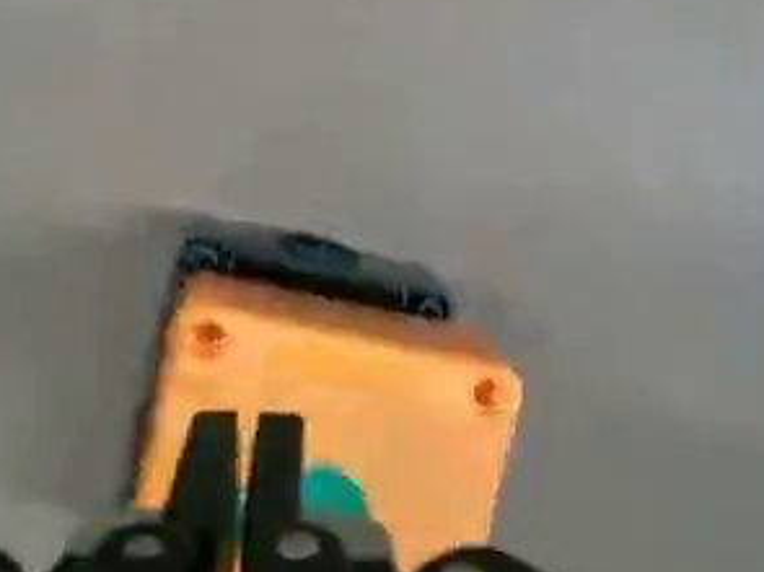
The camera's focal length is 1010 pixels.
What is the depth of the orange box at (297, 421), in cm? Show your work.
Real size ≈ 6.8 cm
Edges: (155, 392), (503, 463)
Size in the image = √((503 − 155)² + (463 − 392)²) = 355 px
Distance from the camera = focal length × real size ÷ size in the image = 1010 × 6.8 ÷ 355 = 19.3 cm
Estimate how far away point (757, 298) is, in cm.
29.1
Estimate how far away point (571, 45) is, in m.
0.283
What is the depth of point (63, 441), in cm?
28.2
